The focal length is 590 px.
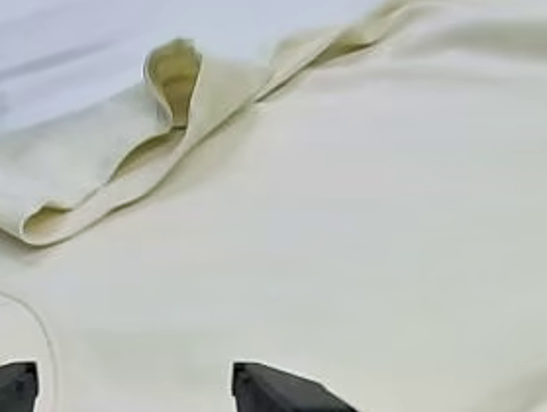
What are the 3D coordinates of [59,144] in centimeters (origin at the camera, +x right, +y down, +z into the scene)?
(-9.3, -2.9, 26.2)

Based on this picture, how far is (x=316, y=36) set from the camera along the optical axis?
313 mm

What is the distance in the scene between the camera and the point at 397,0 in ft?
1.117

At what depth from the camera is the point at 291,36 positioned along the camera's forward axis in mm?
323

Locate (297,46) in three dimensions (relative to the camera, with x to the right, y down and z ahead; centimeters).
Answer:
(0.8, -7.2, 31.0)

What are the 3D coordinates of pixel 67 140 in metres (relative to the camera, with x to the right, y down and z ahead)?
(-0.090, -0.030, 0.264)

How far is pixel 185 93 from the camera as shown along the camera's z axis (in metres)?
0.275

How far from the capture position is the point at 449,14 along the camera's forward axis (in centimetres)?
32.5

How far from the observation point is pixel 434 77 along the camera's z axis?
276mm

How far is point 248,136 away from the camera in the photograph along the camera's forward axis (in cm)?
25.7

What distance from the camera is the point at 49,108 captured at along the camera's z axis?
12.07 inches

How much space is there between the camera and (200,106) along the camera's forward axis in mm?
259

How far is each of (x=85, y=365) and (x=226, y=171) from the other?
104 millimetres
